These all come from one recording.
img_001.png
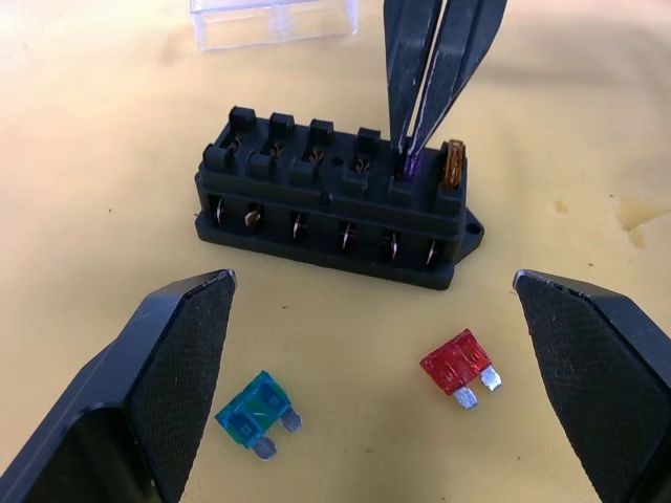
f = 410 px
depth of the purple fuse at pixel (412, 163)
Seen from the camera, the purple fuse at pixel (412, 163) lies at a depth of 135 mm.
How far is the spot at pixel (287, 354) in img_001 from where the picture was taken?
The camera's distance to the spot at pixel (287, 354) in img_001 comes out to 134 mm.
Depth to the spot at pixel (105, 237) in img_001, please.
The spot at pixel (105, 237) in img_001 appears at a camera distance of 166 mm.
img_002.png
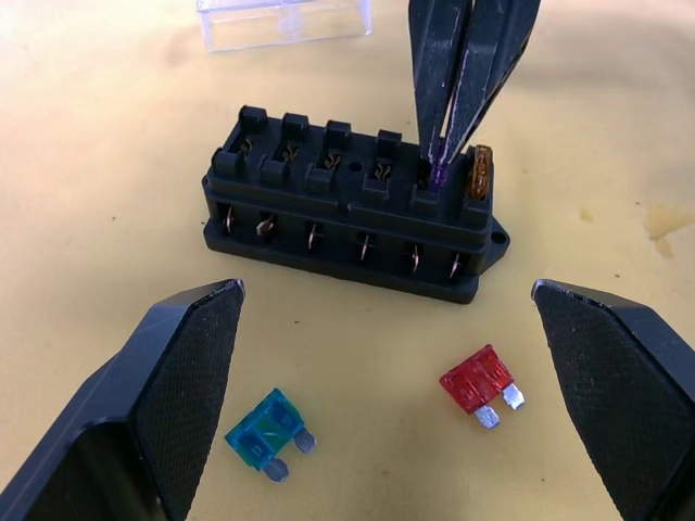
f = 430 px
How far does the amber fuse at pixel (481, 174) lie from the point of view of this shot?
From the lens, the amber fuse at pixel (481, 174) is about 132 mm away.
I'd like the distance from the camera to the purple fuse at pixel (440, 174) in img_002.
The purple fuse at pixel (440, 174) in img_002 has a depth from the camera of 128 mm.
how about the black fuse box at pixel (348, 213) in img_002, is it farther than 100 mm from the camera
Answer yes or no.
Yes
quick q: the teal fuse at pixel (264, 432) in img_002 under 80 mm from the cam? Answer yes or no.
No
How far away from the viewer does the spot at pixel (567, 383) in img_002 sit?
The camera's distance to the spot at pixel (567, 383) in img_002 comes out to 87 mm.
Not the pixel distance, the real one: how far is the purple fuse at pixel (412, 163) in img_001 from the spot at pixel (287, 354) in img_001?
Going straight from the purple fuse at pixel (412, 163) in img_001 to the spot at pixel (287, 354) in img_001 covers 74 mm.
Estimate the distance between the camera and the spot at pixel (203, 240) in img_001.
The range from the camera to the spot at pixel (203, 240) in img_001 is 163 mm.
